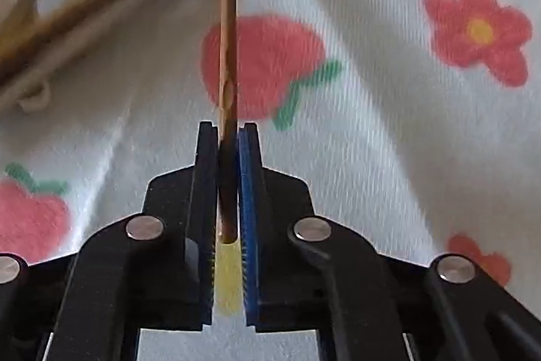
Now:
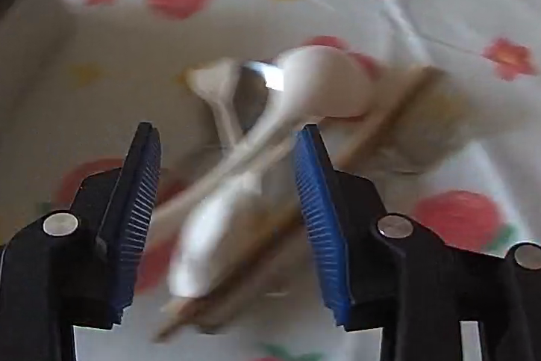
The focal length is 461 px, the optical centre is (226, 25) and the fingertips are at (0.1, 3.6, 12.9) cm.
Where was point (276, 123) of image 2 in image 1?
out of view
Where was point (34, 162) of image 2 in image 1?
out of view
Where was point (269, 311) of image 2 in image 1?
[20, 124]
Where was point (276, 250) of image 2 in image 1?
[40, 56]
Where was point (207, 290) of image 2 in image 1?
out of view
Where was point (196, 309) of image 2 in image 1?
out of view
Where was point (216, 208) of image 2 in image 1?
out of view
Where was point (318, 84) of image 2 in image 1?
out of view
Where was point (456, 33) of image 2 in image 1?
out of view
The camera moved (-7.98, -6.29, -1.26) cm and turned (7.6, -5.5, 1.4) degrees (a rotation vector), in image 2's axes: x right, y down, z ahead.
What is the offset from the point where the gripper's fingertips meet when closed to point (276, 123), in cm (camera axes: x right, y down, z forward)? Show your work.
In image 1: out of view, so can't triangulate
Estimated depth ≈ 22.0 cm
Right of the camera = (x − centre x) × depth / focal length = (276 − 226) × 22.0 / 461 = 2.4 cm
Down from the camera = (y − centre y) × depth / focal length = (123 − 25) × 22.0 / 461 = 4.7 cm
From the fingertips = (right, down, depth) − fingertips = (2.4, 4.7, 22.0) − (0.1, 3.6, 12.9) = (2.3, 1.1, 9.1) cm
Between the fingers? no
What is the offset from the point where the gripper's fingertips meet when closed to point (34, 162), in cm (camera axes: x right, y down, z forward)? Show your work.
In image 1: out of view, so can't triangulate
Estimated depth ≈ 24.1 cm
Right of the camera ≈ -11.1 cm
Down from the camera ≈ 7.9 cm
From the fingertips = (right, down, depth) − fingertips = (-11.1, 7.9, 24.1) − (0.1, 3.6, 12.9) = (-11.2, 4.3, 11.2) cm
Between the fingers? no
